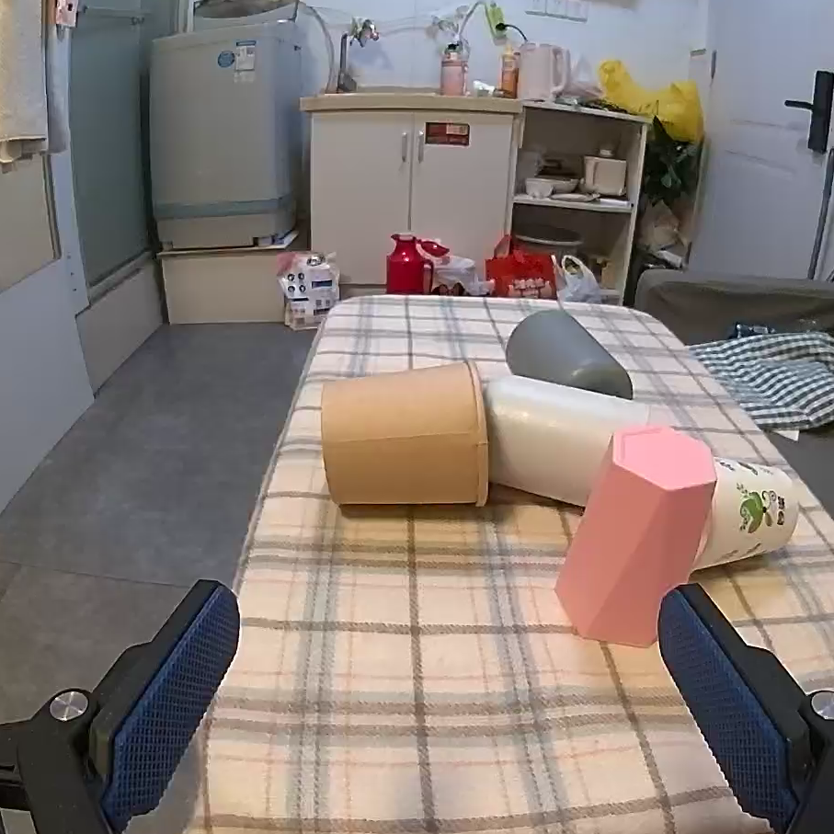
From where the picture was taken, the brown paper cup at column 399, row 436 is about 294 millimetres away.
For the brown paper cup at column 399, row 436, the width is 87 millimetres.
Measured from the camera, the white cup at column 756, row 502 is 271 millimetres away.
